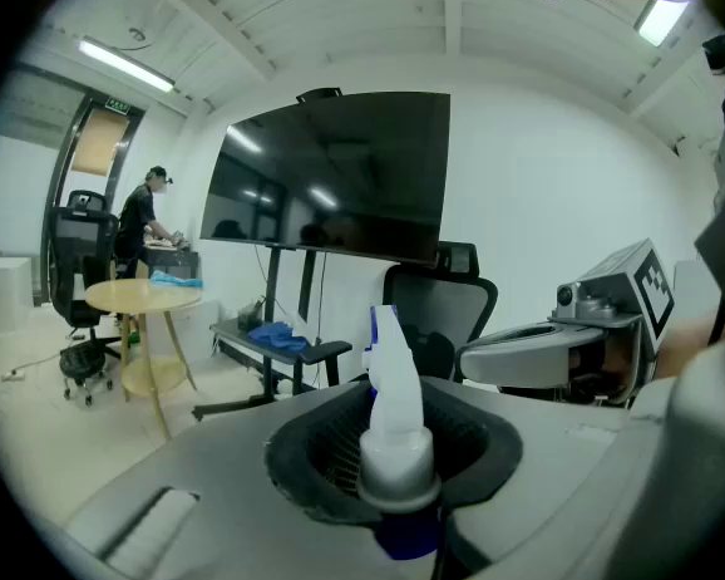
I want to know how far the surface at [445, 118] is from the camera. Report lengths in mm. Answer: 502
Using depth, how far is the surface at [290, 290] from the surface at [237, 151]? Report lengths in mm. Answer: 888
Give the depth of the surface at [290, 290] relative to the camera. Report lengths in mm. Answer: 1247
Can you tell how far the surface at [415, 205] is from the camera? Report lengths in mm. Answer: 568
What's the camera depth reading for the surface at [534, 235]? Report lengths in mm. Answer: 747
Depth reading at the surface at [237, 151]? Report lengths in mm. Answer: 773
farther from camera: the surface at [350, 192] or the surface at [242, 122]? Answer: surface at [242, 122]
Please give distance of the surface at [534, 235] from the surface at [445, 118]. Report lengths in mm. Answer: 744
